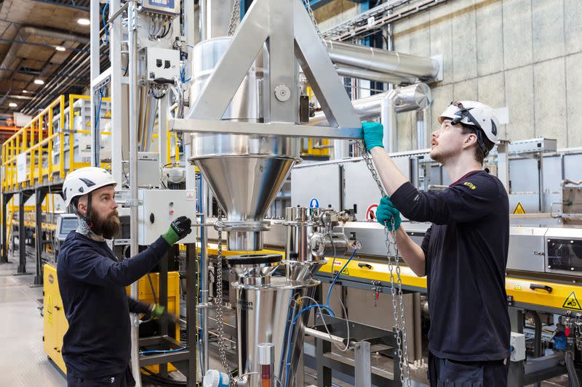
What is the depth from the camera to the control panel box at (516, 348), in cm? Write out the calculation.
Opposite edges: (517, 332), (517, 361)
Actual size across the line of sight ≈ 15.4 cm
Apparent size = 361 − 332 = 29 px
Focal length ≈ 500 px
Distance = focal length × actual size ÷ apparent size = 500 × 15.4 ÷ 29 = 265.5 cm
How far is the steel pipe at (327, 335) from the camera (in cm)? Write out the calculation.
Opposite edges: (304, 329), (345, 344)
Actual size across the line of sight ≈ 23.2 cm
Apparent size = √((345 − 304)² + (344 − 329)²) = 44 px
Distance = focal length × actual size ÷ apparent size = 500 × 23.2 ÷ 44 = 263.6 cm
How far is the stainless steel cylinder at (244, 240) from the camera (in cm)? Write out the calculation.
Opposite edges: (226, 241), (262, 241)
Actual size across the line of sight ≈ 13.8 cm
Apparent size = 262 − 226 = 36 px
Distance = focal length × actual size ÷ apparent size = 500 × 13.8 ÷ 36 = 191.7 cm
